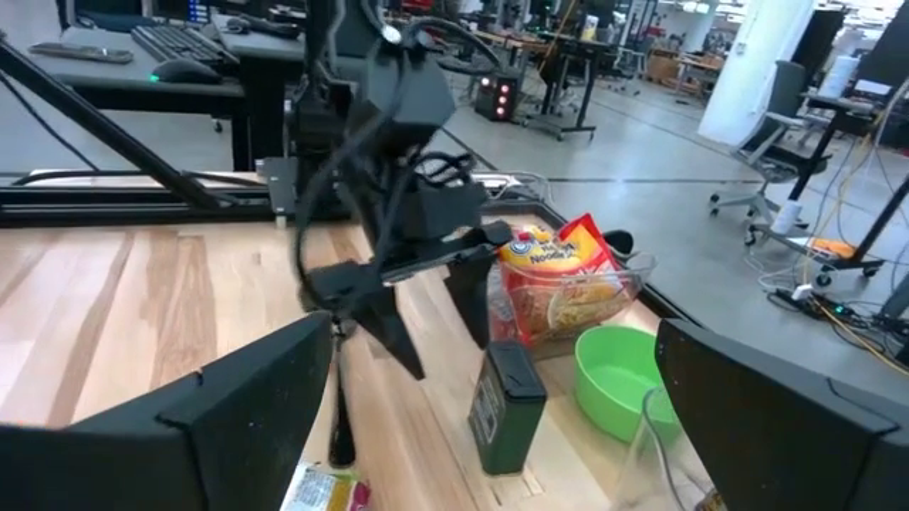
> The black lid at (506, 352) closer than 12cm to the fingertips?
no
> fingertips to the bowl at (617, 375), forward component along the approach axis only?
About 11.4in along the axis.
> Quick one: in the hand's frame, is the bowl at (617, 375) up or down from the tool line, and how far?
Shift 8.4in down.
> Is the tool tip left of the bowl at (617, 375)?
yes
